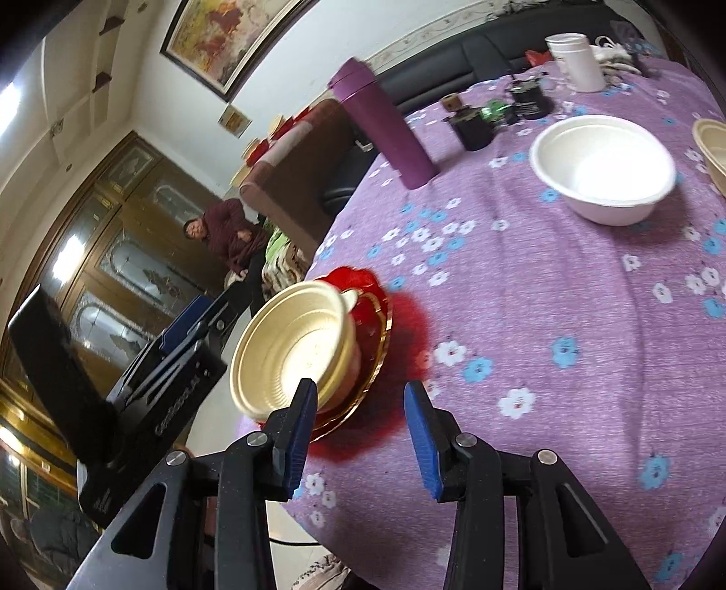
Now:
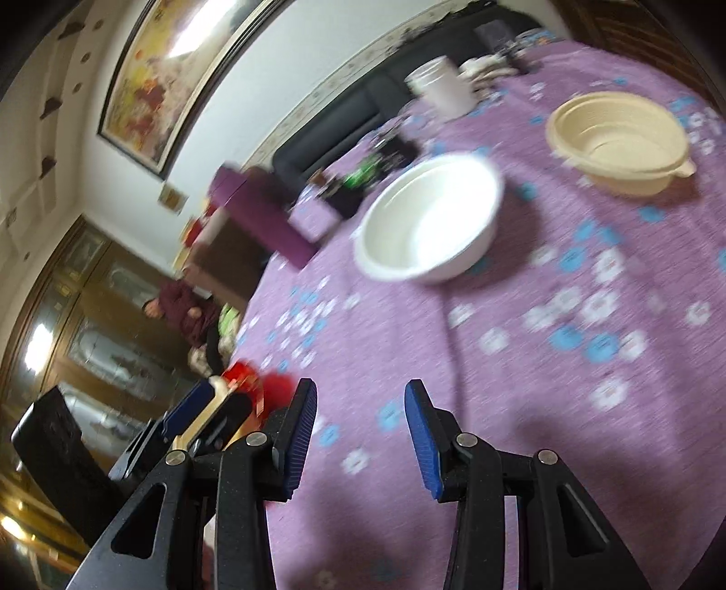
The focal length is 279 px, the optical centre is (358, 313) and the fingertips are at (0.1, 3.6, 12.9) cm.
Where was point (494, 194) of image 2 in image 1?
[670, 165]
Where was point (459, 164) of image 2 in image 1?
[628, 128]
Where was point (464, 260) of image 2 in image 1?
[639, 212]
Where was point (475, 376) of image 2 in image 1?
[650, 323]
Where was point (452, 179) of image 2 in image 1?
[617, 139]
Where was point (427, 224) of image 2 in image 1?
[589, 170]
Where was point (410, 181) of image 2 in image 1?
[577, 126]
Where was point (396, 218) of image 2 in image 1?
[556, 155]
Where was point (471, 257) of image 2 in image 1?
[643, 211]
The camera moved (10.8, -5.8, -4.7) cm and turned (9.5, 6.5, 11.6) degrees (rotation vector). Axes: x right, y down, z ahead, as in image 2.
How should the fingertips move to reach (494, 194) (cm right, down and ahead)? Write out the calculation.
Same point in image 1: (670, 165)
Lens distortion: too large to triangulate
Estimated depth ≈ 17.9 cm
Right of the camera ≈ 10.2 cm
Down from the camera ≈ -9.0 cm
From the fingertips = (right, down, depth) − fingertips = (10.2, -9.0, 17.9) − (0.1, 3.6, 12.9) = (10.1, -12.6, 5.0) cm
Is that point where the fingertips would close? no
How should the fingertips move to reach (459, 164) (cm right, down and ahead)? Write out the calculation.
Same point in image 1: (628, 128)
Lens distortion: too large to triangulate
Estimated depth ≈ 23.2 cm
Right of the camera ≈ 9.9 cm
Down from the camera ≈ -14.6 cm
From the fingertips = (right, down, depth) − fingertips = (9.9, -14.6, 23.2) − (0.1, 3.6, 12.9) = (9.8, -18.2, 10.3) cm
Is that point where the fingertips would close? no
